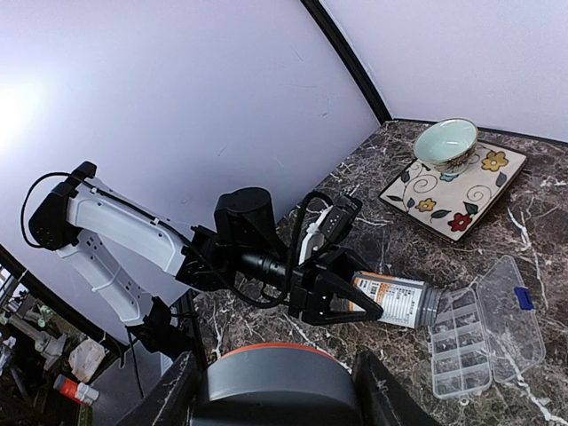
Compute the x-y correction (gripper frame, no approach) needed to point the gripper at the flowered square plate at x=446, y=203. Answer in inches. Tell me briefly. You'd move 11 inches to the right and 3 inches down.
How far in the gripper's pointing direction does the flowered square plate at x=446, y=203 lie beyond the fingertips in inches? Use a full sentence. In the pointing direction, the distance still to close between the jaws and the flowered square plate at x=446, y=203 is 13 inches.
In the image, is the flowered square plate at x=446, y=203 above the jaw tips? Yes.
